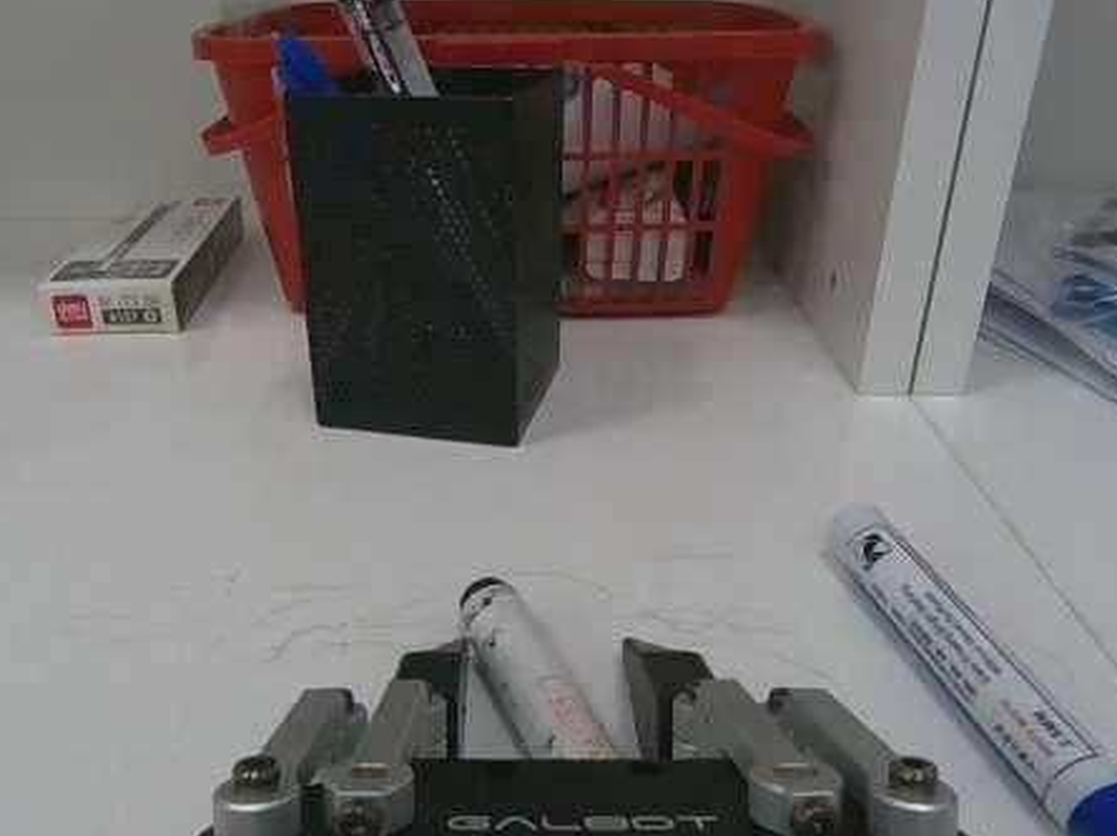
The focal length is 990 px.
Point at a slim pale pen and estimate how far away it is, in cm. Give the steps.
Pixel: (518, 664)
Endpoints: (493, 699), (562, 658)
Size in pixels = sqrt((562 - 493)^2 + (699 - 658)^2) = 80 px
Actual size ≈ 1.8 cm
Distance = focal length * actual size / size in pixels = 990 * 1.8 / 80 = 22.3 cm
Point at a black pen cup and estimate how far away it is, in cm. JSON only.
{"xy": [425, 257], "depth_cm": 29.5}
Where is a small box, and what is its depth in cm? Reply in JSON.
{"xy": [139, 262], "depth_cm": 43.0}
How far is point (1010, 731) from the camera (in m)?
0.195
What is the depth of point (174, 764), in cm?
20.4
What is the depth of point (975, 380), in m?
0.368
